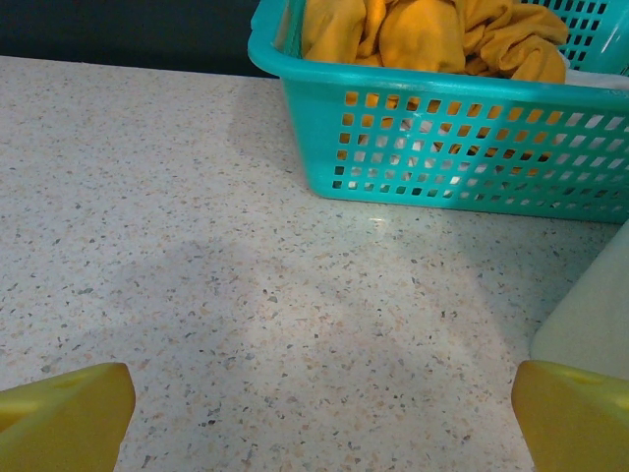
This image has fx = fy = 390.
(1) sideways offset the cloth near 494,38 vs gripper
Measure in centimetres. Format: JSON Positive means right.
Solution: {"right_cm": 13.1}
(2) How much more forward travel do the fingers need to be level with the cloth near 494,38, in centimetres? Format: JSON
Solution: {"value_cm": 25.5}
